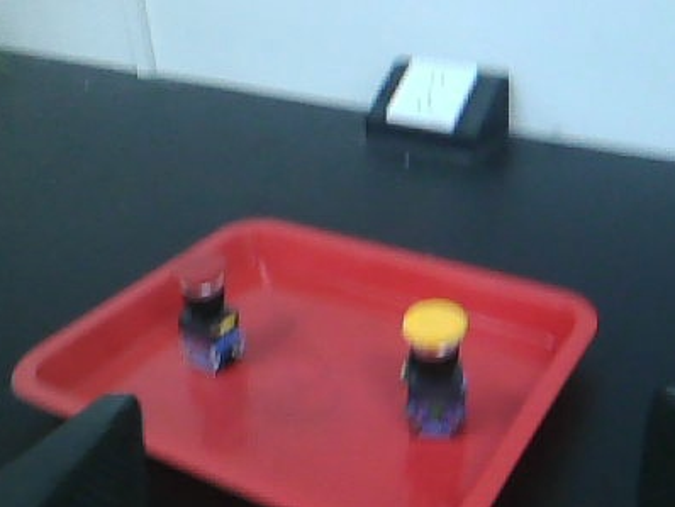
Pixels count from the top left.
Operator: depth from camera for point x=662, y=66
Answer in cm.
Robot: 84 cm
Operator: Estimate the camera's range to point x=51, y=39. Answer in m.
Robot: 1.36 m
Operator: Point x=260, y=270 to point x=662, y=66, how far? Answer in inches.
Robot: 18 in
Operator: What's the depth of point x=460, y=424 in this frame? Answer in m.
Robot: 0.52 m
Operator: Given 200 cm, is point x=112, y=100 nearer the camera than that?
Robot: yes
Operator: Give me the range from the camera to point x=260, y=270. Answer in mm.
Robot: 722 mm
